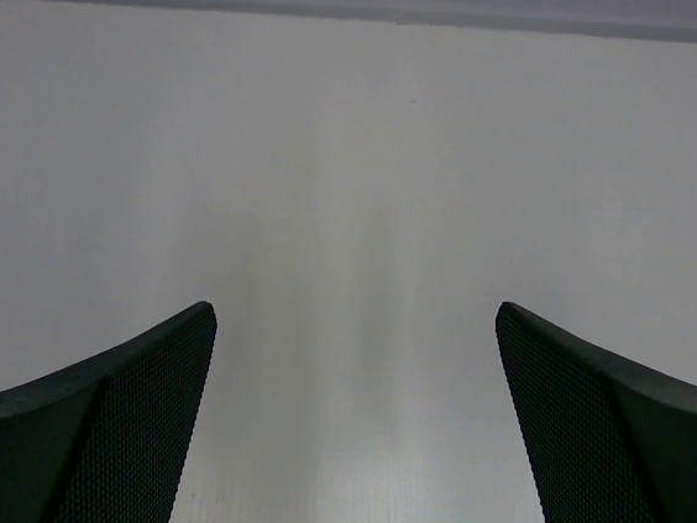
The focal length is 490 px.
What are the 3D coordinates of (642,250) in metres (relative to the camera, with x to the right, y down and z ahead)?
(0.242, -0.009, 0.389)

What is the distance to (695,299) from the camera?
37.6cm

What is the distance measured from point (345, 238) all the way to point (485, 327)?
0.129 meters

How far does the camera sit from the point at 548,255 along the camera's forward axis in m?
0.387

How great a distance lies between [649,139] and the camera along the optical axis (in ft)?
1.385

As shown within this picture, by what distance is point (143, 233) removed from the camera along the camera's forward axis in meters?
0.387

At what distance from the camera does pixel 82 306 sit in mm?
369

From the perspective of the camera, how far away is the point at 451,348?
1.190ft

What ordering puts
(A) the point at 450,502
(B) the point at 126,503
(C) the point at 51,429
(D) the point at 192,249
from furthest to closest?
(D) the point at 192,249 → (A) the point at 450,502 → (B) the point at 126,503 → (C) the point at 51,429

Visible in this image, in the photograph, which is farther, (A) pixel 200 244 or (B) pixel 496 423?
(A) pixel 200 244

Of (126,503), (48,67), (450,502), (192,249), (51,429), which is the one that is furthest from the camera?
(48,67)

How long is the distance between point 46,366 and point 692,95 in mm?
593

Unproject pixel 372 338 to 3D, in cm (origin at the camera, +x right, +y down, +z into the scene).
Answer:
(1.8, 5.7, 36.4)

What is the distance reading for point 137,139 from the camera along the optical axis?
1.354ft

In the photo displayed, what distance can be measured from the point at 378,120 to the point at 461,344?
0.667ft

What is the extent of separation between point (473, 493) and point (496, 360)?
0.310 feet

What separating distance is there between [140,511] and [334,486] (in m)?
0.253

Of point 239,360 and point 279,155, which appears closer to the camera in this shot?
point 239,360

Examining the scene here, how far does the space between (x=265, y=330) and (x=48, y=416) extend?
0.292m

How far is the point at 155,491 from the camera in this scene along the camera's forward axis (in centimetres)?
11.1

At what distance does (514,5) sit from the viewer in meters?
0.449

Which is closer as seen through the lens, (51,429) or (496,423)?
(51,429)

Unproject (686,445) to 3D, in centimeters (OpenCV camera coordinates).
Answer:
(4.7, 2.5, 6.5)
